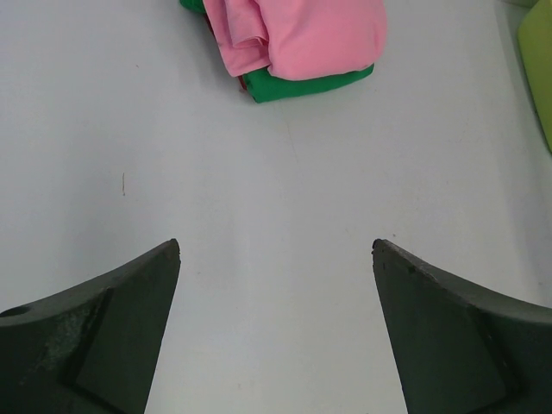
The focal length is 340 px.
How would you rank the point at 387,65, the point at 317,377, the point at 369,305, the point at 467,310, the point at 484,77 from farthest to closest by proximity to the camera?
the point at 484,77 > the point at 387,65 > the point at 369,305 > the point at 317,377 > the point at 467,310

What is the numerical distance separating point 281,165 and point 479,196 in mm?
318

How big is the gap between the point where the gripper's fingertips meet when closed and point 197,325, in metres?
0.235

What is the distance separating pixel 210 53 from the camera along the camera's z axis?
16.63 inches

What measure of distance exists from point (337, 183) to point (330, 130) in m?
0.074

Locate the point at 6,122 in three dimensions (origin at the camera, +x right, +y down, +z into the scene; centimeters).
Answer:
(-27.3, -8.7, 33.4)

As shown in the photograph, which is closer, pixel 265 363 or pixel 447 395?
pixel 447 395

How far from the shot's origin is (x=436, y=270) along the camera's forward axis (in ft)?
0.354

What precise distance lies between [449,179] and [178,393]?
1.482 feet

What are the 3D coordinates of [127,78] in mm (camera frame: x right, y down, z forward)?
(-174, -151, 382)

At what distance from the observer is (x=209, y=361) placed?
34.1 cm

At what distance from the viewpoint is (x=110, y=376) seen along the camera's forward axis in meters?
0.089

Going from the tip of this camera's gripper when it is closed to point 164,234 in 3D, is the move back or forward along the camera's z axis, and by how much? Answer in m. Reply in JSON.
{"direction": "forward", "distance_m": 0.207}

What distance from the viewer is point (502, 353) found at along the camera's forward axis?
2.54 inches

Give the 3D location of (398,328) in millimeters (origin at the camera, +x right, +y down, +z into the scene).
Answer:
(43, 42, 120)

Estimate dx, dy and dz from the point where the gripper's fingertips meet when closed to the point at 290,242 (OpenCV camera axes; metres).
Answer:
(0.015, 0.021, 0.249)

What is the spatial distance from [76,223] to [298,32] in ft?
1.000

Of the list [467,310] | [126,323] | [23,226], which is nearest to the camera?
[467,310]

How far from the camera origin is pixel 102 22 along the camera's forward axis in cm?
38.8

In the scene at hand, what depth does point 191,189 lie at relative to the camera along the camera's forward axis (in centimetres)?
37.7

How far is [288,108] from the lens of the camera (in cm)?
44.1

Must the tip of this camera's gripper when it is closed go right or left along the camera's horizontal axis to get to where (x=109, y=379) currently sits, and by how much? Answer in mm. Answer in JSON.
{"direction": "left", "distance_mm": 43}

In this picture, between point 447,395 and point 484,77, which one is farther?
point 484,77

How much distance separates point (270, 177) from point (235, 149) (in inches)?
2.11

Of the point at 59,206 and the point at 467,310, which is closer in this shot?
the point at 467,310

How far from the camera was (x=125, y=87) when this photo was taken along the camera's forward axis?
1.245ft

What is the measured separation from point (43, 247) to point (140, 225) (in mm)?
88
